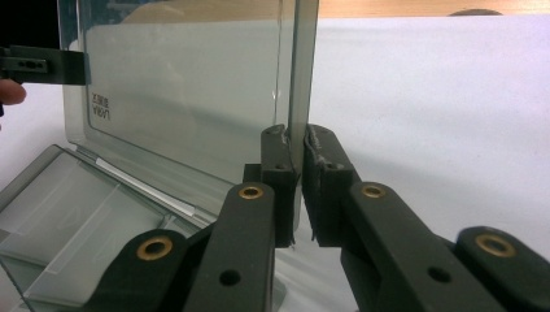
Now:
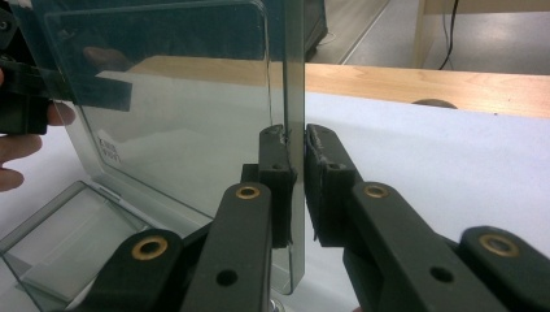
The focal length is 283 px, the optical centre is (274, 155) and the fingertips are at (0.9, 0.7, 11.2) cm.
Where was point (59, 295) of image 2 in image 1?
[35, 261]
